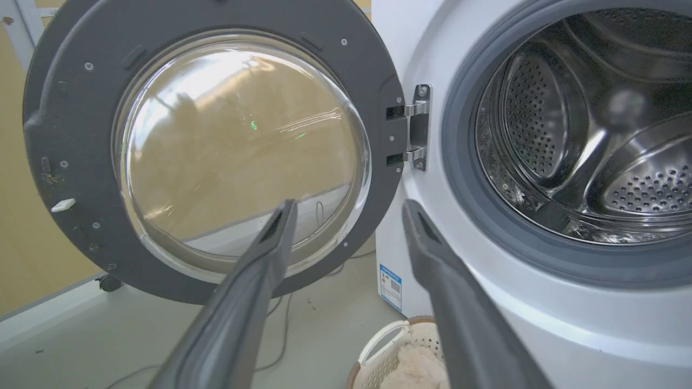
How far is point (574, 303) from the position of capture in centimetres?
33.0

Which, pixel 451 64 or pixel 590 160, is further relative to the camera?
pixel 590 160

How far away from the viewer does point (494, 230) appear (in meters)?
0.40

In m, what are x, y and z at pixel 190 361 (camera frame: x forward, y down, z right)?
(0.052, 0.034, -0.031)

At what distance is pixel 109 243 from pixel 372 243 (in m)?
0.75

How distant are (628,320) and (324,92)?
1.462 feet

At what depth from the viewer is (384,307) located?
0.69 meters

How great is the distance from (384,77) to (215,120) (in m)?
0.22

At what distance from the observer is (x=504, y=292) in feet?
1.33

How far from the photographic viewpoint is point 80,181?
0.27 m

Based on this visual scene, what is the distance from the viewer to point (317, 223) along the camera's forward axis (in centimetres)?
35.8

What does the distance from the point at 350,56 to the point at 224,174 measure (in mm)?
212

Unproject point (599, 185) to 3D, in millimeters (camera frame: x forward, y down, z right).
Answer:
(560, -17, 564)

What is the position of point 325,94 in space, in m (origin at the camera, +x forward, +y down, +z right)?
(0.310, -0.116, -0.022)

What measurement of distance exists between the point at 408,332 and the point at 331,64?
46.2 centimetres

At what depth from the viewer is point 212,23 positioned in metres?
0.27

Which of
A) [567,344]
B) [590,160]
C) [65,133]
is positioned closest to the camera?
[65,133]

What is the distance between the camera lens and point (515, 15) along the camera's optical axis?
0.28m

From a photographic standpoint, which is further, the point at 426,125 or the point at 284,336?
the point at 284,336

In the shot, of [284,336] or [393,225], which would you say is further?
[284,336]

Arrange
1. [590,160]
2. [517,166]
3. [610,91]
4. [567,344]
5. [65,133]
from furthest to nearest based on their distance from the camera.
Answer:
[517,166]
[590,160]
[610,91]
[567,344]
[65,133]

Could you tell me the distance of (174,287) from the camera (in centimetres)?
35.8

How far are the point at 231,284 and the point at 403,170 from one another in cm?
39.0
